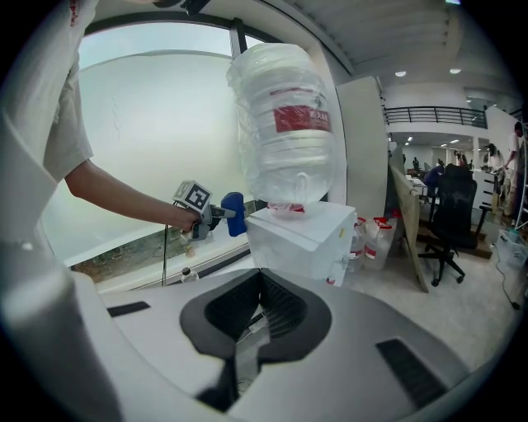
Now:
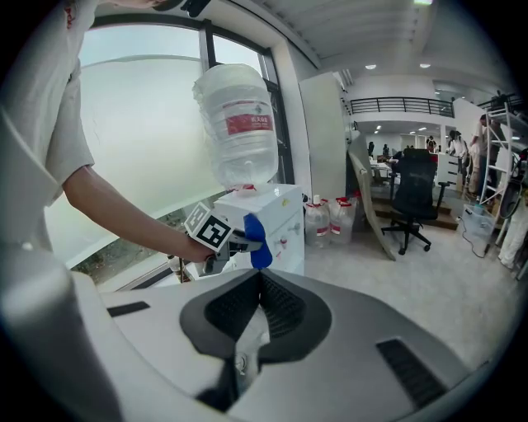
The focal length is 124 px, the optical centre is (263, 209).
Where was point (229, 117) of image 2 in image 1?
[280, 107]
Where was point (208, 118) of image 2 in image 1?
[247, 108]
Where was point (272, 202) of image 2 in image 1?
[331, 234]
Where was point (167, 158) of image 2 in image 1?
[193, 160]
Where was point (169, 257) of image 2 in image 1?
[185, 273]
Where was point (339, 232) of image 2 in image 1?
[374, 257]
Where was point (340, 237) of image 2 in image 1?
[373, 262]
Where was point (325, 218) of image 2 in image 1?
[361, 239]
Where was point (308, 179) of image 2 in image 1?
[344, 194]
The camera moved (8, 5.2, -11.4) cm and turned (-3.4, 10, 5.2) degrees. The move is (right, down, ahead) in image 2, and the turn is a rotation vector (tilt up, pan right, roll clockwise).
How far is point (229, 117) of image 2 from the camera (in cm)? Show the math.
Match in image 1: (280, 107)
Lens distortion: too large to triangulate
Depth by eye ≈ 32.1 cm
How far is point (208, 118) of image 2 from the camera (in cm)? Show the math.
Match in image 1: (247, 108)
Lens distortion: too large to triangulate
Depth by eye ≈ 33.4 cm
